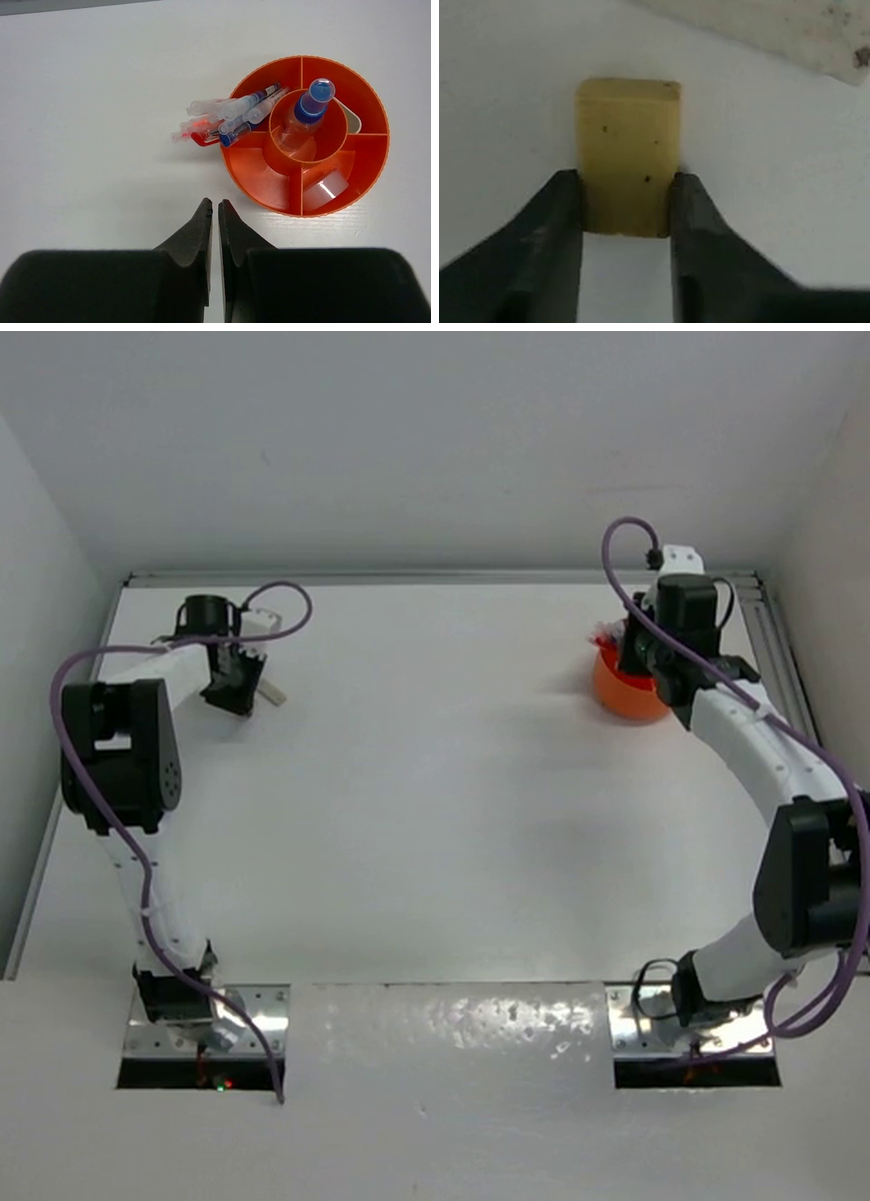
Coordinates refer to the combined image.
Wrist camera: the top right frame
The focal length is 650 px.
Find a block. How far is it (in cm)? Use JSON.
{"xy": [627, 136], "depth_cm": 13.3}
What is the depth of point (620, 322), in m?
0.167
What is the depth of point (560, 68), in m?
0.142
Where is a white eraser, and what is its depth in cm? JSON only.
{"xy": [748, 9], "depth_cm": 12.3}
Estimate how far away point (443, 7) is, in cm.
13.9
